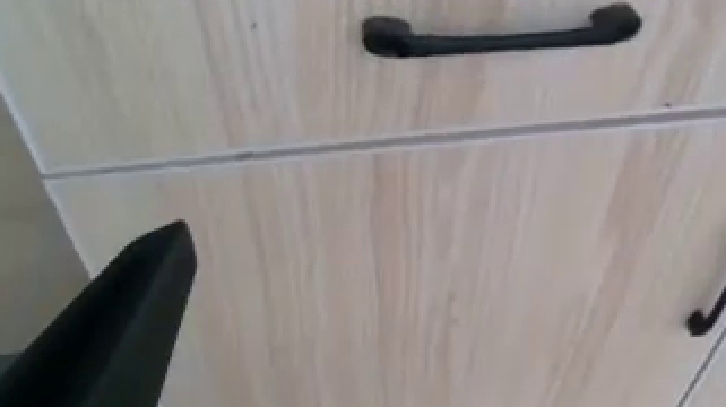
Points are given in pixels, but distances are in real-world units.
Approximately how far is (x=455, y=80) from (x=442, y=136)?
0.04 m

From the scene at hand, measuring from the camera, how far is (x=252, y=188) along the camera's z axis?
40.3 cm

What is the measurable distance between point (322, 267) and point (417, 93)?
5.68 inches

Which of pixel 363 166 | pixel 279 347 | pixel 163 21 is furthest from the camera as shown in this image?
pixel 279 347

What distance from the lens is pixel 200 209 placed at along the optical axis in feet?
1.34

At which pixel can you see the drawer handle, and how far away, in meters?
(503, 41), 0.342 meters

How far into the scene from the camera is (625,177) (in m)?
0.45

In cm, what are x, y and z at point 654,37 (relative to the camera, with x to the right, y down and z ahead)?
(14.7, -8.4, 37.2)

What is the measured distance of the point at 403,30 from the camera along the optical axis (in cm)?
33.5

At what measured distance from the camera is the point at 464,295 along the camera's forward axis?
0.52 meters

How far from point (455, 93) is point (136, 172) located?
6.43 inches

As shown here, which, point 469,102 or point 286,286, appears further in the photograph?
point 286,286

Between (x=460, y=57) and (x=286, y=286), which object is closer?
(x=460, y=57)

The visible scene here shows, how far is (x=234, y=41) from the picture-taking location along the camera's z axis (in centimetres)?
33.5

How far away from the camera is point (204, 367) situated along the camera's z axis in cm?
52.7

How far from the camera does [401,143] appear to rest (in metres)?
0.40

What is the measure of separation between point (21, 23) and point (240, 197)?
0.445ft

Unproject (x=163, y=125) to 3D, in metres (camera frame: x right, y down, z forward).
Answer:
(-0.092, -0.036, 0.363)
